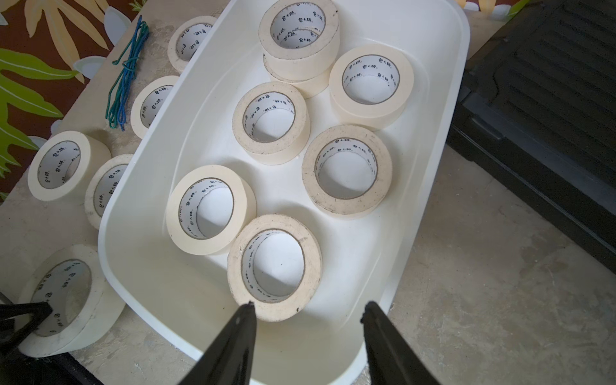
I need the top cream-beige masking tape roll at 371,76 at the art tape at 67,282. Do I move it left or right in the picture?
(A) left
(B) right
(A) left

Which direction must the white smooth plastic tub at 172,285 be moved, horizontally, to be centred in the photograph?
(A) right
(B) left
(A) right

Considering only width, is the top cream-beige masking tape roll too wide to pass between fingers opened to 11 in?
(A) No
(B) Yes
(A) No

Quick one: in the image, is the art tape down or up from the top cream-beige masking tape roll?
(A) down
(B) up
(A) down

